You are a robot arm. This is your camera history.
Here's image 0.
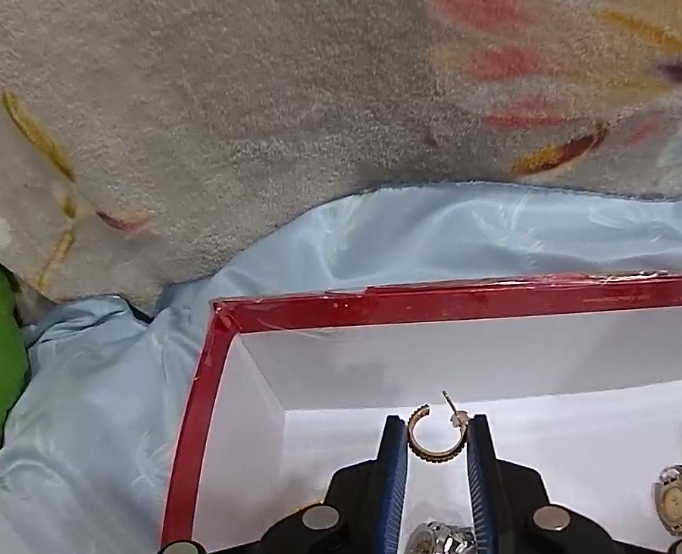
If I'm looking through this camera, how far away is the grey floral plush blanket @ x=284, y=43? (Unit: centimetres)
Roughly 18.8cm from the viewpoint.
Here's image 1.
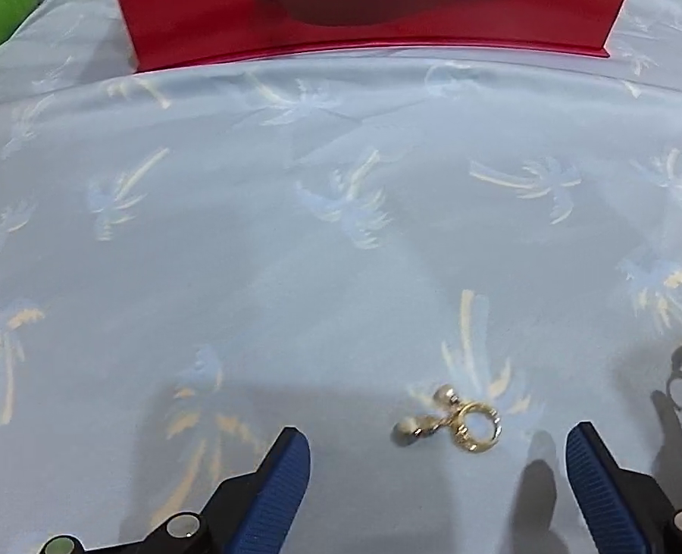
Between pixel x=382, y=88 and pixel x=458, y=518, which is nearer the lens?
Pixel x=458, y=518, I think.
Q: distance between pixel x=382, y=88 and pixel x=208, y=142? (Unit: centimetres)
About 8.9cm apart.
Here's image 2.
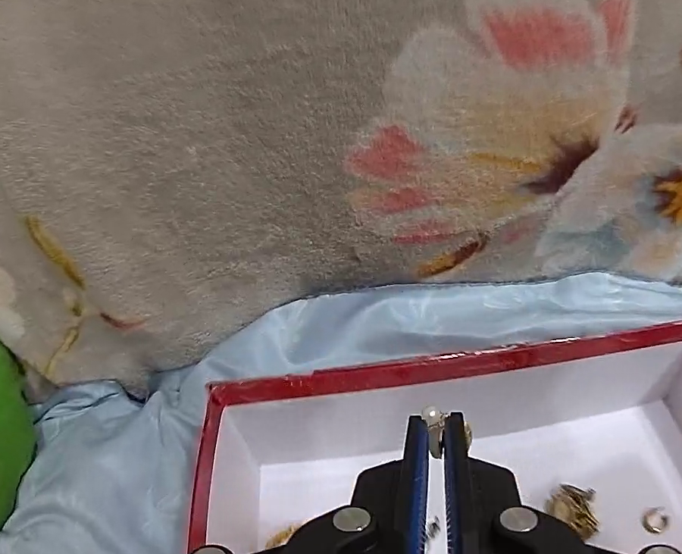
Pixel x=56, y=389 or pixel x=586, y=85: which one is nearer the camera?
It looks like pixel x=586, y=85 is nearer.
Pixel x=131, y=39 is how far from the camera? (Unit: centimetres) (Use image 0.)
Its depth is about 17.9cm.
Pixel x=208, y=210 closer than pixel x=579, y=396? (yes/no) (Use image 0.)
No
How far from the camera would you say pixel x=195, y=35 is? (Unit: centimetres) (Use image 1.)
About 25.0cm.
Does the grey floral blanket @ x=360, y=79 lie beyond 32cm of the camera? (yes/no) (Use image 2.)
No
